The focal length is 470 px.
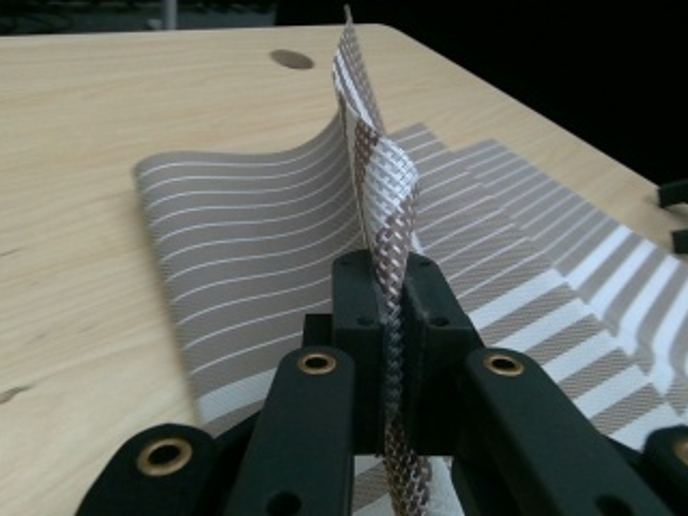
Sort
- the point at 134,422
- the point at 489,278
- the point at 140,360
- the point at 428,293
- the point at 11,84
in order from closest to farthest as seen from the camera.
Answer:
1. the point at 428,293
2. the point at 134,422
3. the point at 140,360
4. the point at 489,278
5. the point at 11,84

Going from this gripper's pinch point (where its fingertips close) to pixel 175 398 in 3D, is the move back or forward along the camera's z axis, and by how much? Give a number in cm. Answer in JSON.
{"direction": "forward", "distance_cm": 9.4}

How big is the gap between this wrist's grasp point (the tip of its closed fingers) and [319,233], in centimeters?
18.0

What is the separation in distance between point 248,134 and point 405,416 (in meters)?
0.329

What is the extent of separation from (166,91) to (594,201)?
41.1cm

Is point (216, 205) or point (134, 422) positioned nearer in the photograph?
point (134, 422)

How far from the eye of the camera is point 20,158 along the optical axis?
0.292 meters

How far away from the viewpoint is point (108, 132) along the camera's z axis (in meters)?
0.334

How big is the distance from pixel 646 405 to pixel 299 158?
0.258 meters

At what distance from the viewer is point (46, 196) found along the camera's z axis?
275mm

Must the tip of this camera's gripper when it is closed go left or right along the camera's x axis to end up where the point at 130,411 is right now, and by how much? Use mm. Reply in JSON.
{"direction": "left", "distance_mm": 101}

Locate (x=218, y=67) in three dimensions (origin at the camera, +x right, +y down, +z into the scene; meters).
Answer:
(-0.123, -0.186, 0.454)

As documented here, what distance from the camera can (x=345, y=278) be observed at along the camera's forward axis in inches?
3.88

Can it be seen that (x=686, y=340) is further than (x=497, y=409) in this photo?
Yes

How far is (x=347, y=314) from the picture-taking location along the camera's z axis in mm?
84

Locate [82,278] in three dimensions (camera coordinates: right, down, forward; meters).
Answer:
(-0.136, 0.011, 0.240)

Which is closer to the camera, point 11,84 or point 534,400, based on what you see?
point 534,400

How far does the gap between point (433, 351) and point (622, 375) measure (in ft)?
0.718

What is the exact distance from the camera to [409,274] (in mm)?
102

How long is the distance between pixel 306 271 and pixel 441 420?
188 mm

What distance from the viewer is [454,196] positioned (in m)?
0.312

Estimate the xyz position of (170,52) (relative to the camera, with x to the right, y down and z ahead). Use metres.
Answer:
(-0.168, -0.200, 0.450)

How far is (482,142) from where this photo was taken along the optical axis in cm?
48.2

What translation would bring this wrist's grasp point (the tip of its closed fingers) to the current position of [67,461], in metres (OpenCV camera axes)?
(-0.116, 0.072, 0.066)

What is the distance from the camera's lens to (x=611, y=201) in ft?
1.538

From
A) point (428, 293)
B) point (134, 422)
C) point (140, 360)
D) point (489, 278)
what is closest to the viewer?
point (428, 293)

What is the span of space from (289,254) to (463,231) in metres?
0.112
